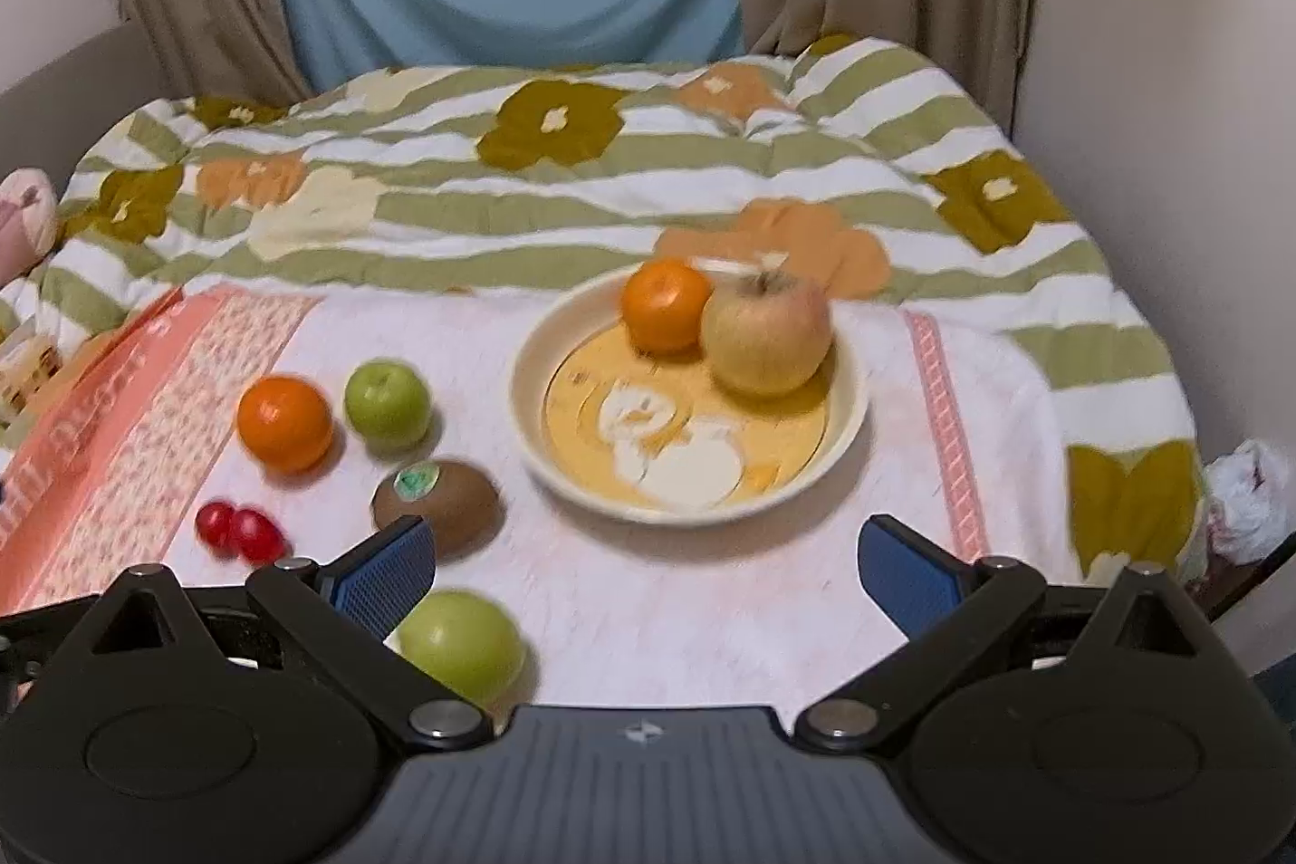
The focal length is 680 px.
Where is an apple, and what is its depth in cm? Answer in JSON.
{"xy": [769, 322], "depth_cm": 34.4}
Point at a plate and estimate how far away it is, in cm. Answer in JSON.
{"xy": [643, 440], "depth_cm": 36.8}
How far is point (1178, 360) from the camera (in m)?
0.80
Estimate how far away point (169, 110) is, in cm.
116.2
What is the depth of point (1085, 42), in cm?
93.7
